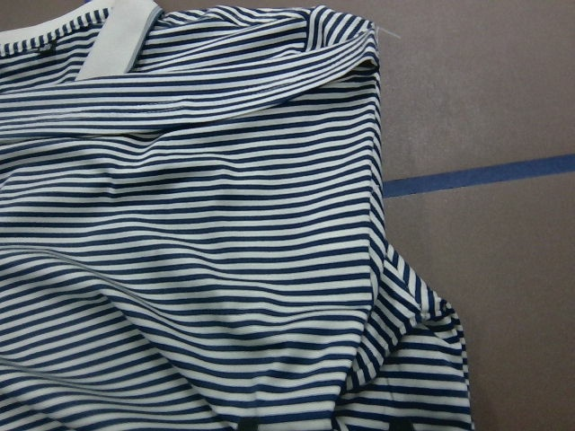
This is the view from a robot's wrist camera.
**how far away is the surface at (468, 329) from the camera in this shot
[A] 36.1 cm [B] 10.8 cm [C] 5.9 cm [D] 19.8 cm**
[D] 19.8 cm

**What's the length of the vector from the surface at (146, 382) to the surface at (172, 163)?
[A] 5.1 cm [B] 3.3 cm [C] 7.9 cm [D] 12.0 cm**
[D] 12.0 cm

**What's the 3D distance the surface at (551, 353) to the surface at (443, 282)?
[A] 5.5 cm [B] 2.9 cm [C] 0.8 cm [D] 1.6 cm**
[A] 5.5 cm

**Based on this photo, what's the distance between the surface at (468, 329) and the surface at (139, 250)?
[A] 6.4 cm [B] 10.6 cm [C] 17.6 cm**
[C] 17.6 cm

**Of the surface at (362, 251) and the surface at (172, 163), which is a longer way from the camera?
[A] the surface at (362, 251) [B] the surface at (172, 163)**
[B] the surface at (172, 163)

